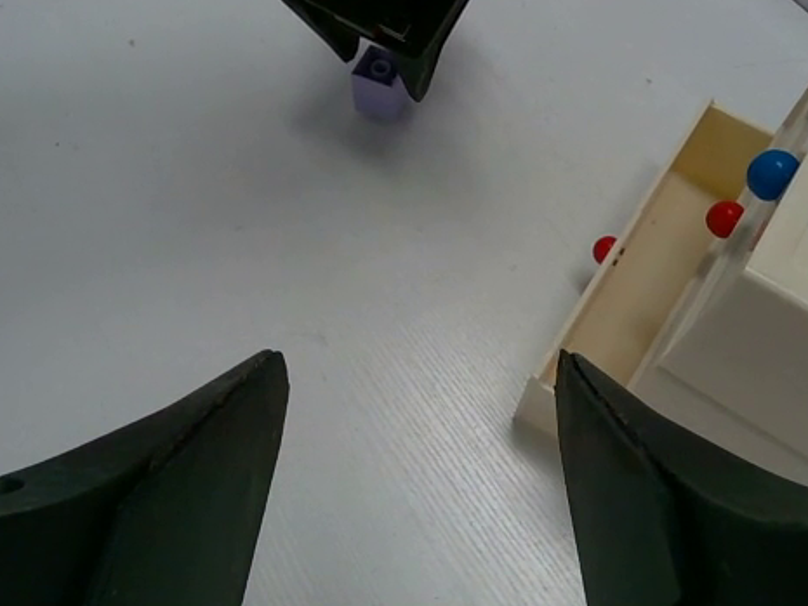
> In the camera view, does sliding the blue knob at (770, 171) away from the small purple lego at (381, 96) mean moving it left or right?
right
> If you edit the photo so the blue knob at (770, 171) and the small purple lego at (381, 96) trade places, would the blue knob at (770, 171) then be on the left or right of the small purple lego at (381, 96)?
left
